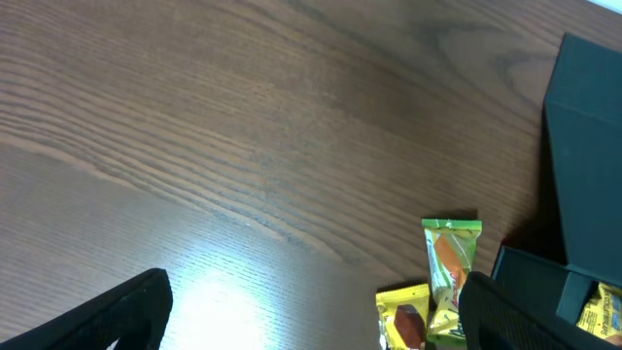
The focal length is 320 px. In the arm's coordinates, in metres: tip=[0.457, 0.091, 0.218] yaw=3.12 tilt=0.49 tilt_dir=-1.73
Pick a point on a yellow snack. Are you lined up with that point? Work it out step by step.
Yellow snack: at (599, 321)
Spot straight below the gripper: (295, 215)
Gap right in the image: about 0.304 m
Gap up in the image: about -0.103 m
Image right, in the arm's axes = (cos(yaw), sin(yaw)) = (cos(3.12), sin(3.12)) = (-1.000, 0.022)
Image up, in the arm's axes = (-sin(yaw), cos(yaw)) = (-0.022, -1.000)
Move = gap right * image right + gap up * image up = 0.304 * (-1.000, 0.022) + (-0.103) * (-0.022, -1.000) = (-0.302, 0.110) m
Target = tip + move = (0.457, 0.091) + (-0.302, 0.110) = (0.155, 0.201) m
Length of the move = sqrt((-0.302)^2 + 0.110^2) = 0.321 m
Lined up (within 0.02 m)? 0.321 >= 0.02, so no
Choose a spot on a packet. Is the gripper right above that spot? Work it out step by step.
Packet: at (402, 304)
Spot straight below the gripper: (295, 215)
Gap right in the image: about 0.107 m
Gap up in the image: about -0.088 m
Image right, in the arm's axes = (cos(yaw), sin(yaw)) = (cos(3.12), sin(3.12)) = (-1.000, 0.022)
Image up, in the arm's axes = (-sin(yaw), cos(yaw)) = (-0.022, -1.000)
Move = gap right * image right + gap up * image up = 0.107 * (-1.000, 0.022) + (-0.088) * (-0.022, -1.000) = (-0.105, 0.090) m
Target = tip + move = (0.457, 0.091) + (-0.105, 0.090) = (0.352, 0.181) m
Length of the move = sqrt((-0.105)^2 + 0.090^2) = 0.138 m
Lined up (within 0.02 m)? 0.138 >= 0.02, so no
